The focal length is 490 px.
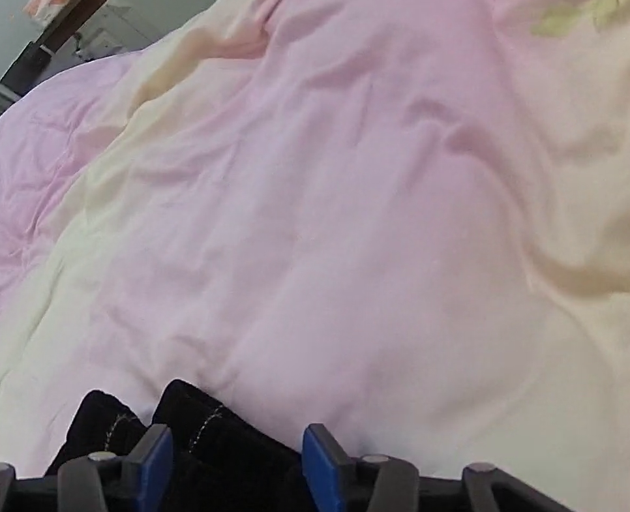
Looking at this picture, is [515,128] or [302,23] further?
[302,23]

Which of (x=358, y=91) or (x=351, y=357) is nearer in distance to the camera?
(x=351, y=357)

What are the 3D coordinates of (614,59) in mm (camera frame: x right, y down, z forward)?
(139, -93, 180)

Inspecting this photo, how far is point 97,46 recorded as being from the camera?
109.8 centimetres

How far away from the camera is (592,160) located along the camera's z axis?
178 mm

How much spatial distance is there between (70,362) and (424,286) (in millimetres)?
257

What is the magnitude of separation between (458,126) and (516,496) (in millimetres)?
175

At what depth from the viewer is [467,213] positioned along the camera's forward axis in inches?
7.83

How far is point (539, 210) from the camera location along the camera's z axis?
188 millimetres

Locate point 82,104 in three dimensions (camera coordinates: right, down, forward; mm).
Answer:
(-296, -210, 574)

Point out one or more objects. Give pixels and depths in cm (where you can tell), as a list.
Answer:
- black pants (205, 456)
- pink bedspread (342, 209): 23.6 cm

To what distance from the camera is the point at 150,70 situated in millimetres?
438

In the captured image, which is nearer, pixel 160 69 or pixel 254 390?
pixel 254 390

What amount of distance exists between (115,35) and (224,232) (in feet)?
3.400

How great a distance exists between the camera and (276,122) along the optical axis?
28.7 cm

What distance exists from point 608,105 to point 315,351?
6.67 inches

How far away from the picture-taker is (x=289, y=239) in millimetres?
249

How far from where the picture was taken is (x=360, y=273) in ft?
0.687
